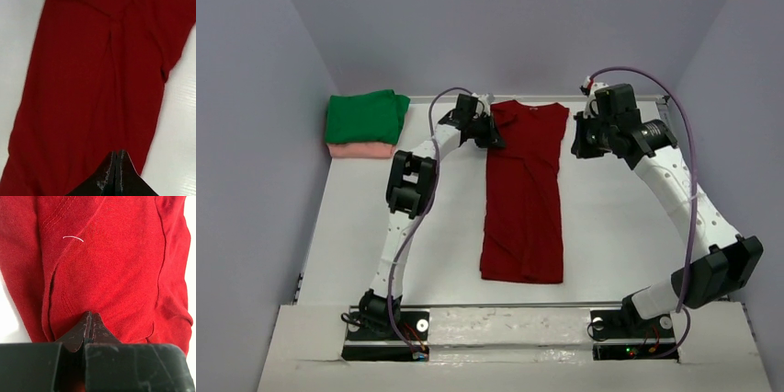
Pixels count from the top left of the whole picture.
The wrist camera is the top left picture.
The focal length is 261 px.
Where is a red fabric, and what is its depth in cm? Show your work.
Position in the image: (93, 74)
Endpoints: (30, 60), (162, 96)
Size in pixels = sqrt((162 - 30)**2 + (96 - 60)**2) = 137 px
True size ~ 21.4 cm
Distance from the camera = focal length * true size / size in pixels = 261 * 21.4 / 137 = 40.8 cm
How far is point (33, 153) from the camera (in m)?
0.419
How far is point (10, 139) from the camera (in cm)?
42.4
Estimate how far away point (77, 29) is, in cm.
38.9
